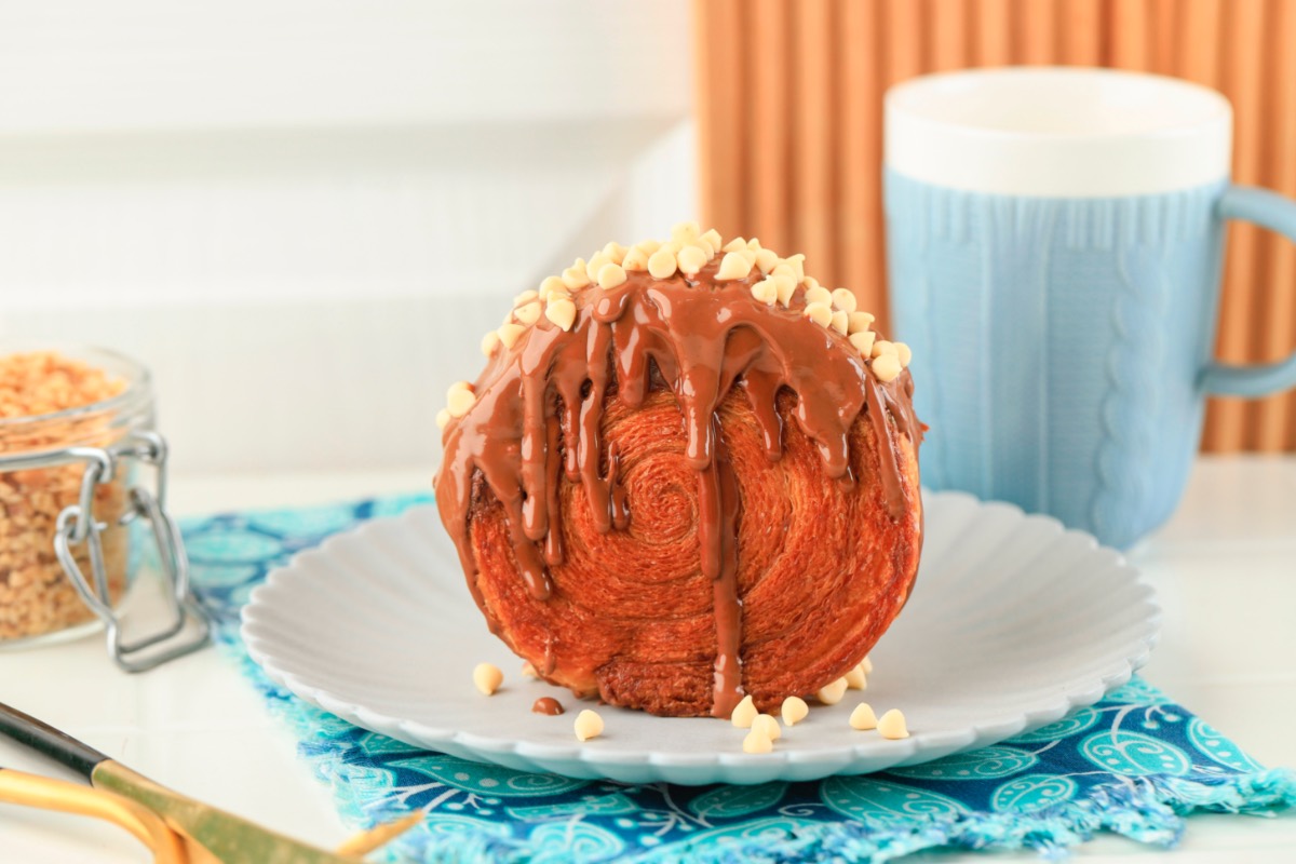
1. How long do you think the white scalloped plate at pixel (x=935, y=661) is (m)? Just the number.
0.193
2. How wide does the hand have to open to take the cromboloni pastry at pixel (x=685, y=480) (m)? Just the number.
0.102
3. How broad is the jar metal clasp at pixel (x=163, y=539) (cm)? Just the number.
2.8
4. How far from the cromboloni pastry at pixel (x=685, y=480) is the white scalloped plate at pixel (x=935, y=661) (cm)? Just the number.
7.5
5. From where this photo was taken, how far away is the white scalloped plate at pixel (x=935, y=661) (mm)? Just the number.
534
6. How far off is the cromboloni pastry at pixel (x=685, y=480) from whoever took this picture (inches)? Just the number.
19.8
